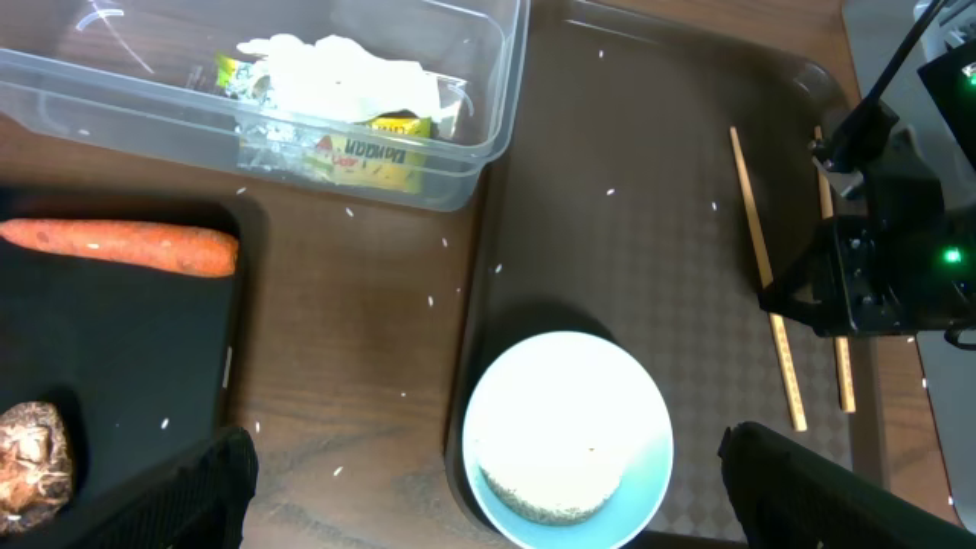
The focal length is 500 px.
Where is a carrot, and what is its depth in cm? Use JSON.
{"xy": [188, 250], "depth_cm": 28.1}
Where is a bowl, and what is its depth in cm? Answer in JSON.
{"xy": [565, 388], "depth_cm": 30.6}
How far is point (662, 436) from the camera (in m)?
0.28
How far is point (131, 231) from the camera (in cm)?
28.5
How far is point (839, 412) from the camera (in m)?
0.35
